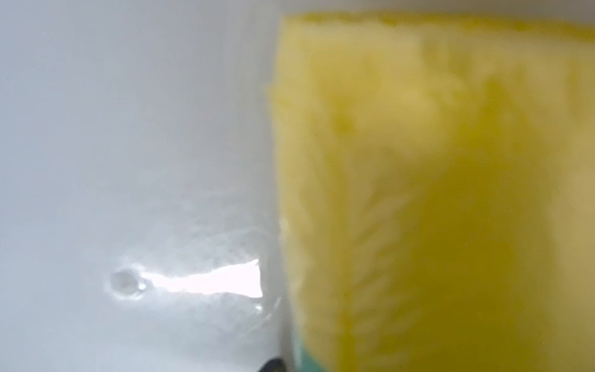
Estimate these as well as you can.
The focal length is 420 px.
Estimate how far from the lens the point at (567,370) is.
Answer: About 5.6 centimetres
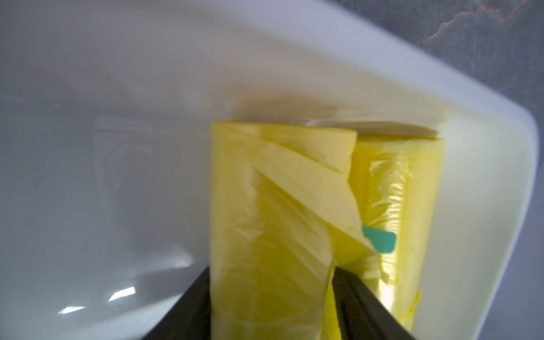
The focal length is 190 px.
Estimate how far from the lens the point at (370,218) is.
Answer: About 8.1 centimetres
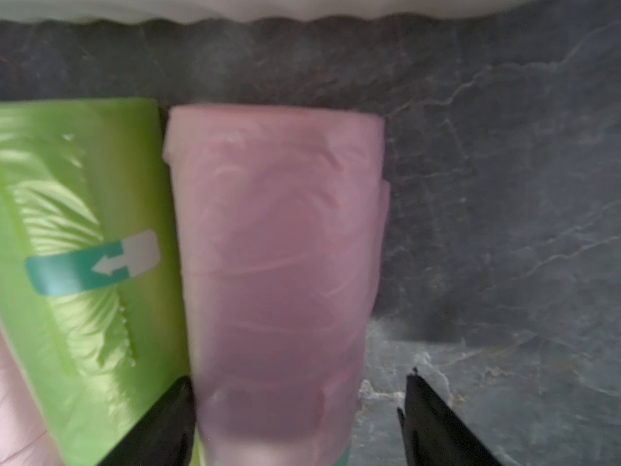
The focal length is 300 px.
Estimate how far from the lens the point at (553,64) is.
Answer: About 8.1 centimetres
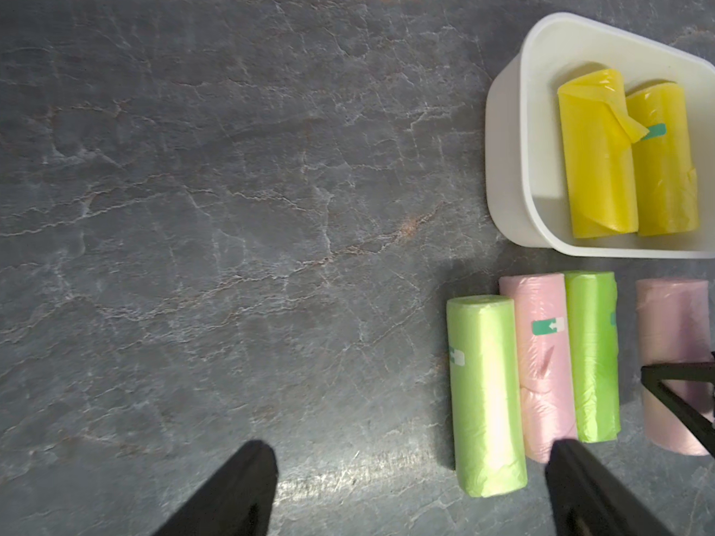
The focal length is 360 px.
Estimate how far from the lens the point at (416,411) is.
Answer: About 27.7 centimetres
